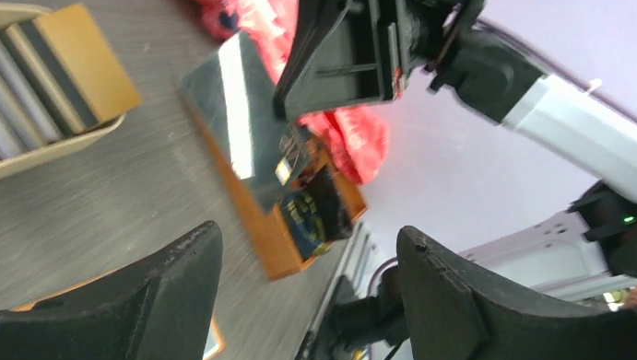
How far is point <75, 174> from me, looking through this camera?
A: 18 cm
B: 31 cm
B
What is the depth value of point <582, 17>?
A: 123 cm
B: 62 cm
B
Let me check the distance from point <17, 245> to point <75, 174>.
A: 5 cm
B: 7 cm
B
